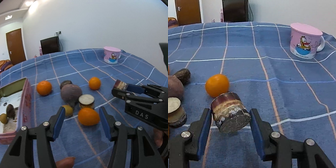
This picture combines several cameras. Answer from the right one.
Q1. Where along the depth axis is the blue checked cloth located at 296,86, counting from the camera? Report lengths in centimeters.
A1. Depth: 21.4 cm.

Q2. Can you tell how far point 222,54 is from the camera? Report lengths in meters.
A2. 0.306 m or so.

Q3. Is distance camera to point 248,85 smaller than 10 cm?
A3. no

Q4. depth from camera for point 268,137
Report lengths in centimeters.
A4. About 8.1 cm.

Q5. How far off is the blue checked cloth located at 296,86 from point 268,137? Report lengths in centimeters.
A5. I get 15.4 cm.

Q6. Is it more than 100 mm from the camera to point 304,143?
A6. no

